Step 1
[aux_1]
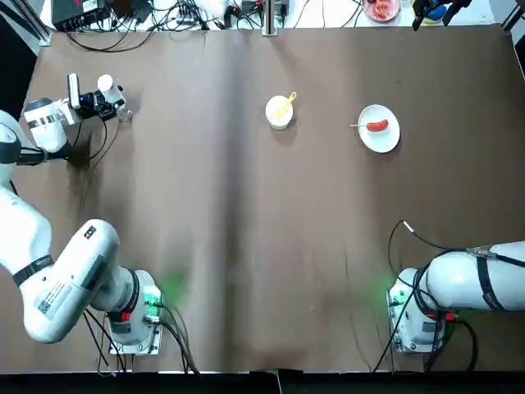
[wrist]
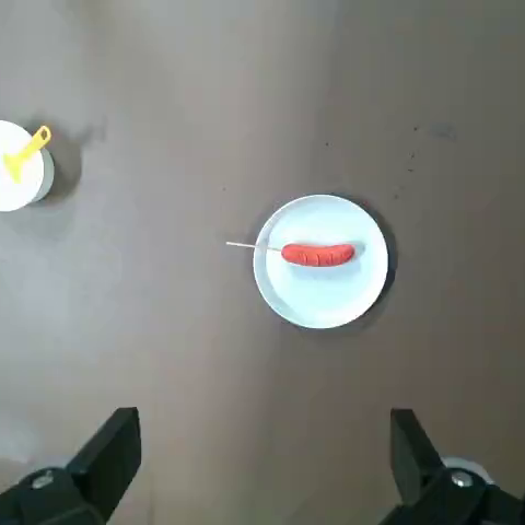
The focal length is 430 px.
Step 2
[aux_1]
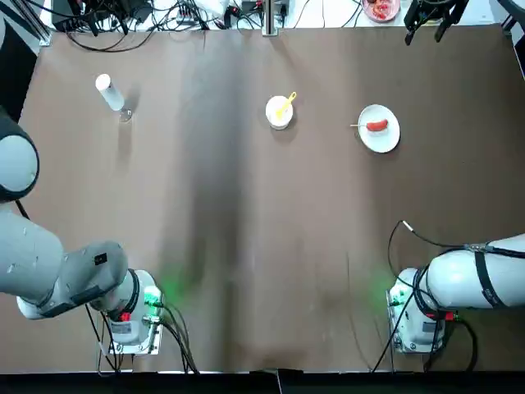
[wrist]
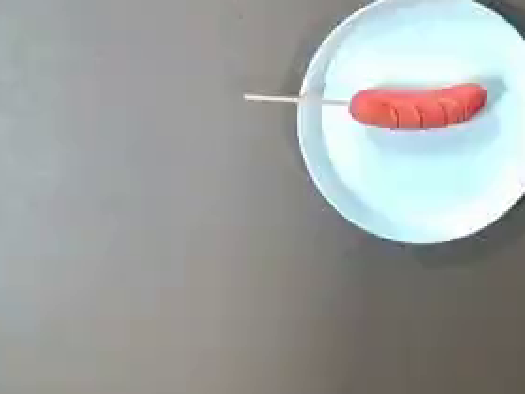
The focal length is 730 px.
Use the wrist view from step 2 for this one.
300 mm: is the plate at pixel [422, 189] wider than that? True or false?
False
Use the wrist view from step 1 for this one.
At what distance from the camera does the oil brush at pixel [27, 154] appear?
557 mm
